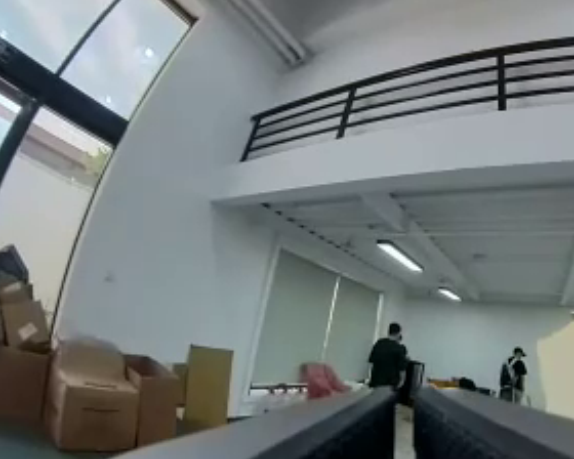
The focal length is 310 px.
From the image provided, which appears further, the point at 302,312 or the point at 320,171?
the point at 302,312

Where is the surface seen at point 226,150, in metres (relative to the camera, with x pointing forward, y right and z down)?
(4.052, -0.788, -0.993)

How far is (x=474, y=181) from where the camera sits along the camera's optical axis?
1.830 m

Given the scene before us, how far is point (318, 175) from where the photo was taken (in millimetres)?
2692

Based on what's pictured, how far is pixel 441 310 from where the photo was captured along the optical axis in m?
6.442

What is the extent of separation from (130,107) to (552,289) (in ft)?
22.808

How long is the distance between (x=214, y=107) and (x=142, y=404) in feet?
10.800

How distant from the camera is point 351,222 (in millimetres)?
4056

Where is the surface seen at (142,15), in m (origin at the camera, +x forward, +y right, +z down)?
(3.474, -1.917, -2.546)

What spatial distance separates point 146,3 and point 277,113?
87.32 inches

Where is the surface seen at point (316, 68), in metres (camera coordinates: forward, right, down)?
(4.091, 0.312, -2.234)

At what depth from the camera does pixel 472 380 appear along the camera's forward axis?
5422 mm

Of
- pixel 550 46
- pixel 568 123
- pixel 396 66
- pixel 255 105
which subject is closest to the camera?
pixel 568 123

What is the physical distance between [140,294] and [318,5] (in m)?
4.697

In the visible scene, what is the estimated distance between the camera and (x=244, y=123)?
424.6 centimetres

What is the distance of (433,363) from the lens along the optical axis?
20.227 feet

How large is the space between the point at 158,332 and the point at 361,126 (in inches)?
119.04

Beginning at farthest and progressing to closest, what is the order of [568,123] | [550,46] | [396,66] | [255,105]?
[255,105] > [396,66] > [550,46] > [568,123]

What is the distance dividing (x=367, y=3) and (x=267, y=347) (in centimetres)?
497.6

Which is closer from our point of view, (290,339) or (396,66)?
(396,66)

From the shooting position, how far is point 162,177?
138.60 inches

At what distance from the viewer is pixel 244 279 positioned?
13.663ft

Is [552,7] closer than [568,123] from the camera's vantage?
No
